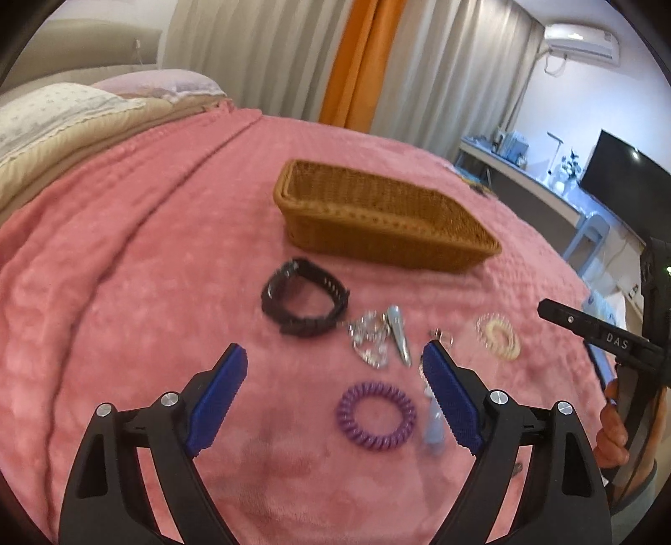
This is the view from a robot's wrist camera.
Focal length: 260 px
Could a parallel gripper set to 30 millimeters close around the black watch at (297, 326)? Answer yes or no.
No.
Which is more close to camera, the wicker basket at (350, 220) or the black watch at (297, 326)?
The black watch is nearer.
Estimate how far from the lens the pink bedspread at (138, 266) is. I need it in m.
Somewhere near 0.196 meters.
